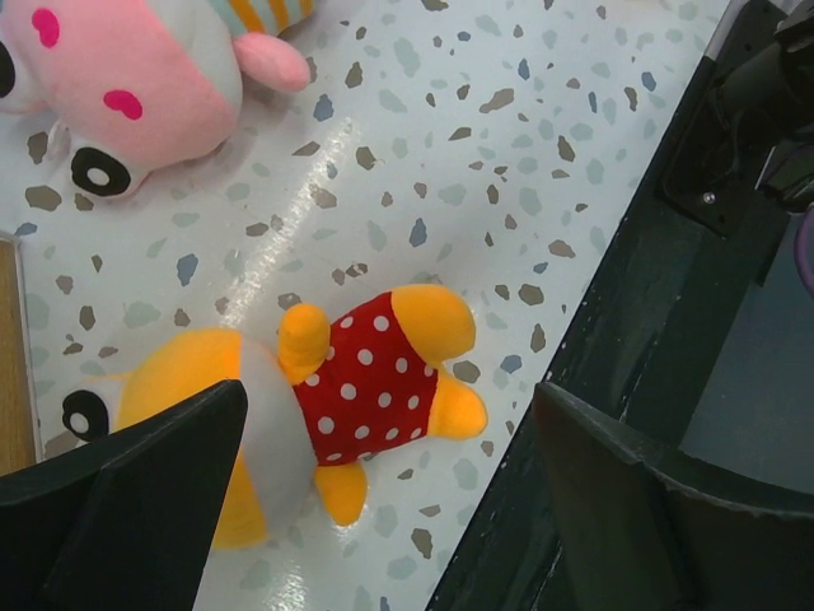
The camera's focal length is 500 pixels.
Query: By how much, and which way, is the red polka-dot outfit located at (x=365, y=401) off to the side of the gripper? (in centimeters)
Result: Left by 1.6 centimeters
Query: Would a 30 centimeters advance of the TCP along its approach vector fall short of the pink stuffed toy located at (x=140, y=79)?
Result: No
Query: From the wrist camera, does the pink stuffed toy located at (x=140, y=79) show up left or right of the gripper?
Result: Left
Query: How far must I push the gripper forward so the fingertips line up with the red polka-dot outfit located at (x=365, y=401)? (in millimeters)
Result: ~49 millimeters
